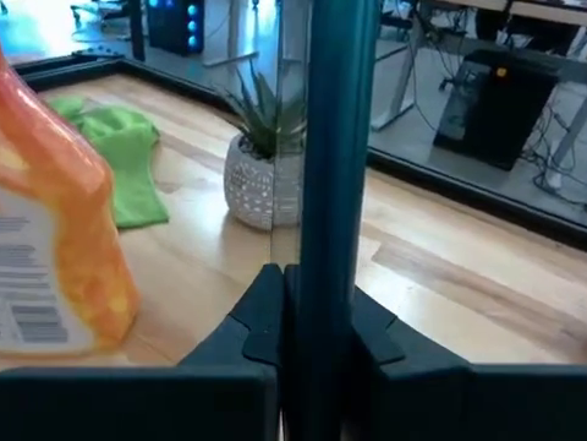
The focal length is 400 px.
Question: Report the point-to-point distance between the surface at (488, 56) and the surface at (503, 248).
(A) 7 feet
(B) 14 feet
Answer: A

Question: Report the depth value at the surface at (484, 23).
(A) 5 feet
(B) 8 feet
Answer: B

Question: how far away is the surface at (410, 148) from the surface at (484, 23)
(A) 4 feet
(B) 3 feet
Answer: B

